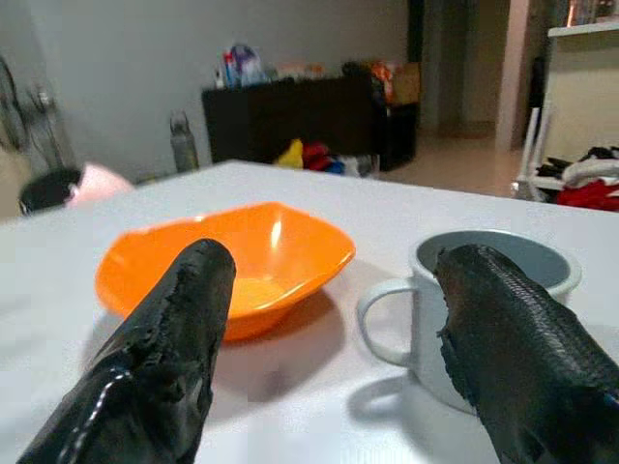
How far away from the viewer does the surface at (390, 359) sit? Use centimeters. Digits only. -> 23.6
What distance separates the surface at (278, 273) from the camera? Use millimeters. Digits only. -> 347
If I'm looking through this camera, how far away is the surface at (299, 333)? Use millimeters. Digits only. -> 283
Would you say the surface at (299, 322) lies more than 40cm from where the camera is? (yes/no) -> No.
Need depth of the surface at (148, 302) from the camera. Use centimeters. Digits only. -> 6.9
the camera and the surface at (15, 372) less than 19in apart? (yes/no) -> Yes.
